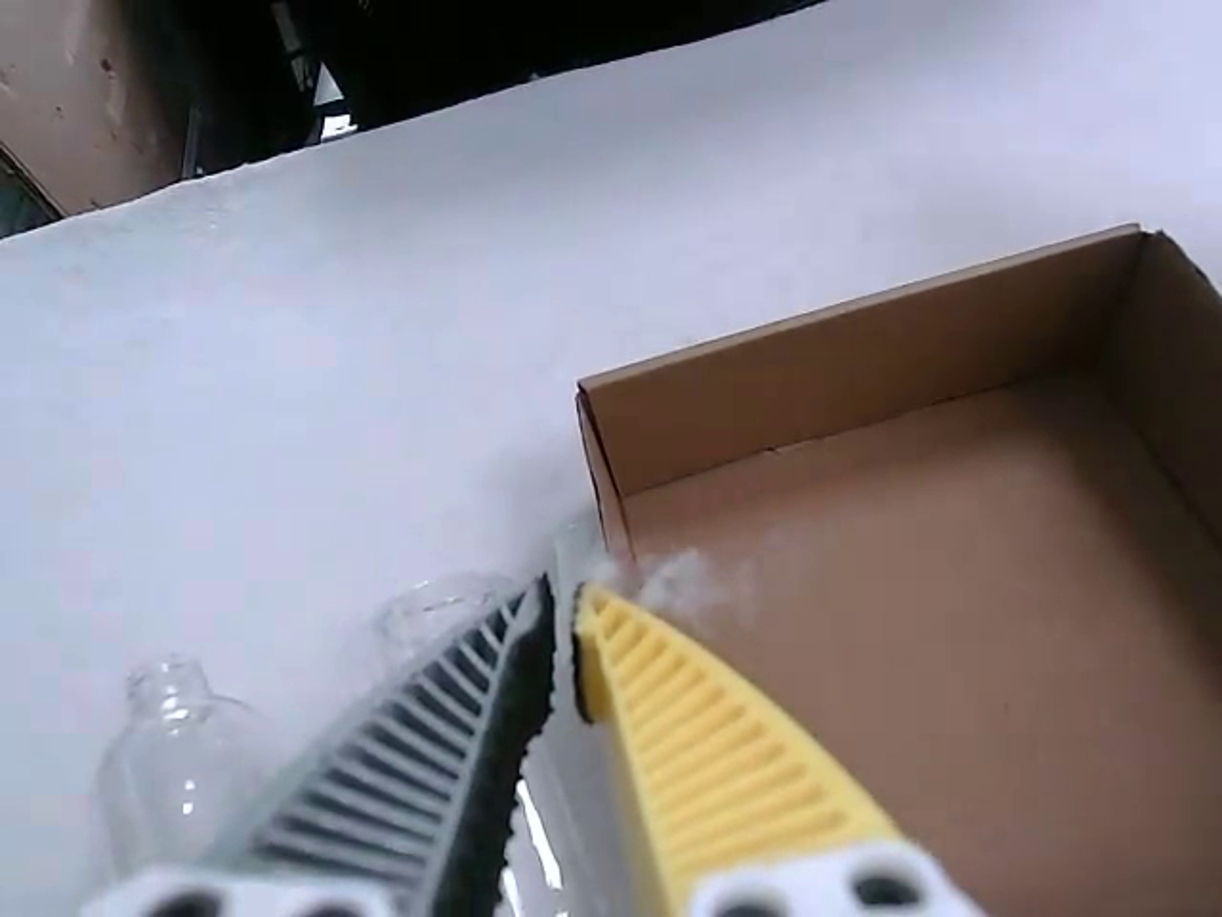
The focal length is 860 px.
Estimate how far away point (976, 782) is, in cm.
21.1
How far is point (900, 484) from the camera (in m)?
0.251
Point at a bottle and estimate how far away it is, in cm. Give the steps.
Position in the image: (188, 763)
Edges: (98, 778), (266, 739)
Span in the image = sqrt((266 - 98)**2 + (778 - 739)**2) = 172 px
Actual span ~ 4.7 cm
Distance from the camera = focal length * actual span / span in the image = 860 * 4.7 / 172 = 23.5 cm
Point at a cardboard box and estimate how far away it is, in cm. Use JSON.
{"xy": [944, 486], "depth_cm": 24.8}
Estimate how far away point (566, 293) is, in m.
0.341
